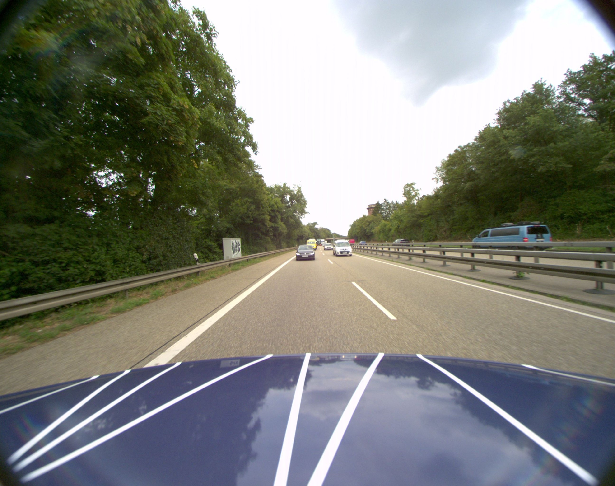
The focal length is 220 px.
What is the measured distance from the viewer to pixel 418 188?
215 ft

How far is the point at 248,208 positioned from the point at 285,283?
53.7ft

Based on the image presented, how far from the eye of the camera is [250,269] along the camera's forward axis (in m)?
14.5

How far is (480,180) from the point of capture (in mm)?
27007

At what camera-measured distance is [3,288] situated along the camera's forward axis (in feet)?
16.3

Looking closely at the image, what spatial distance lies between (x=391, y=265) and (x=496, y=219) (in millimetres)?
25007

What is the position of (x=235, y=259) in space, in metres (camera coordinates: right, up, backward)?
(-5.70, -1.07, -16.89)

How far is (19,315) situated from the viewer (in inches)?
151

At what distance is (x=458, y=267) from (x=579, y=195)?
19816 mm

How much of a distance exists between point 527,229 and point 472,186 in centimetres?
1550

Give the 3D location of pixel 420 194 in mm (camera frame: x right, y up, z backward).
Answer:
(33756, 15415, -65422)

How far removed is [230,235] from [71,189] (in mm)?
16014

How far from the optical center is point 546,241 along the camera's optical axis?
13.2 meters

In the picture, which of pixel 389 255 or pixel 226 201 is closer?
pixel 389 255

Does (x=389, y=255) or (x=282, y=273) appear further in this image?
(x=389, y=255)

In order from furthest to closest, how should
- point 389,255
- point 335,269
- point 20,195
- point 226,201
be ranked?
point 226,201 → point 389,255 → point 335,269 → point 20,195

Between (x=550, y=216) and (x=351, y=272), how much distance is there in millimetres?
25120

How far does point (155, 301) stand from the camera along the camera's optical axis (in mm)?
6462

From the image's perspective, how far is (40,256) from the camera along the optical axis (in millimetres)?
5611

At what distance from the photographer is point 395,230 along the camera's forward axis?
63.2 m

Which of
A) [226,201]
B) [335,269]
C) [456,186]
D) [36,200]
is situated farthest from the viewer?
[456,186]

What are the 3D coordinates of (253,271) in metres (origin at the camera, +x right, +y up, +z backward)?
(-3.51, -1.64, -13.71)

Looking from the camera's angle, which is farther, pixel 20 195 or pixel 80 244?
pixel 80 244
